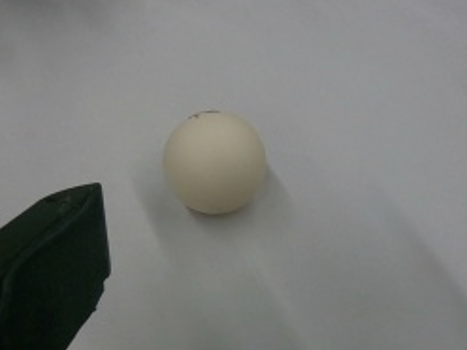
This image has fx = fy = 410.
**Point to the white ping-pong ball. Answer "NOT_FOUND" if you can't see it.**
<213, 160>

